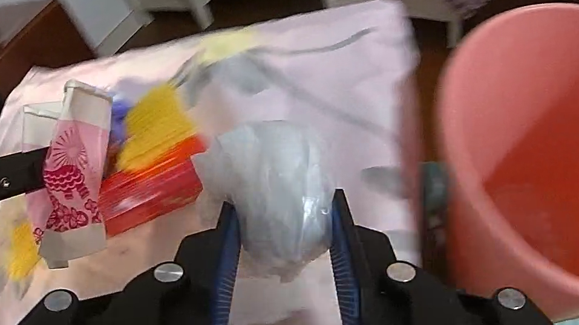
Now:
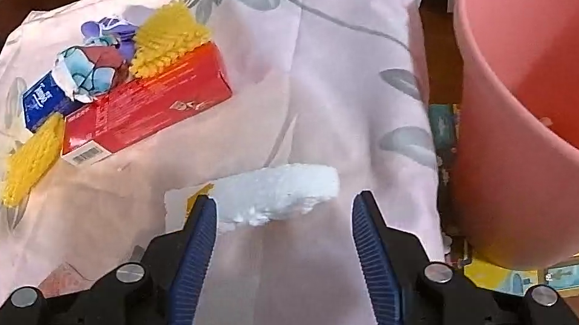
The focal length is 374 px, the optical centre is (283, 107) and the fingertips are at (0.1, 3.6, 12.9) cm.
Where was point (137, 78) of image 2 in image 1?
[128, 171]
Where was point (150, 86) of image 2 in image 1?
[141, 178]
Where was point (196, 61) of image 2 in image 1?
[184, 156]
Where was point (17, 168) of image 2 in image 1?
[21, 241]
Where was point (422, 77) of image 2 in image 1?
[410, 167]
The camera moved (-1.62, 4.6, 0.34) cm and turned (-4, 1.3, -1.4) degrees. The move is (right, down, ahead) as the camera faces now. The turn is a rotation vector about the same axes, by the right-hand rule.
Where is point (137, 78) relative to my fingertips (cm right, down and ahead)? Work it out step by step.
In image 1: (128, 171)
Lens distortion: too large to triangulate
Estimated depth ≈ 26.0 cm
Right of the camera ≈ -10.7 cm
Down from the camera ≈ -2.1 cm
Offset = (right, down, depth) - fingertips = (-10.7, -2.1, 26.0) - (0.1, 3.6, 12.9) = (-10.8, -5.7, 13.1) cm
Would closing now pinch that exact spot? no
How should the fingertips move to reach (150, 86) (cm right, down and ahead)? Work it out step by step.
In image 1: (141, 178)
Lens distortion: too large to triangulate
Estimated depth ≈ 25.0 cm
Right of the camera ≈ -9.3 cm
Down from the camera ≈ -1.4 cm
Offset = (right, down, depth) - fingertips = (-9.3, -1.4, 25.0) - (0.1, 3.6, 12.9) = (-9.4, -5.0, 12.1) cm
Would closing now pinch that exact spot? no
